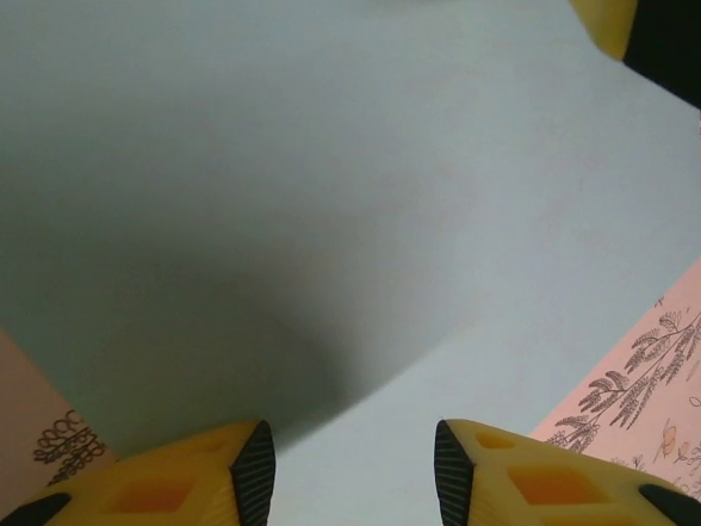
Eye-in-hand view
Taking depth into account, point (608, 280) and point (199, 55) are five inches apart.
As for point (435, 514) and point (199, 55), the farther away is point (435, 514).
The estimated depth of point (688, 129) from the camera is six inches.
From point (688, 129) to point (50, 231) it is seven inches.
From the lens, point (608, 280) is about six inches away.
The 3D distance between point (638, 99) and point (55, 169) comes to six inches.
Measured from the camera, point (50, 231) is three inches away.
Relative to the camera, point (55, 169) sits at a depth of three inches.
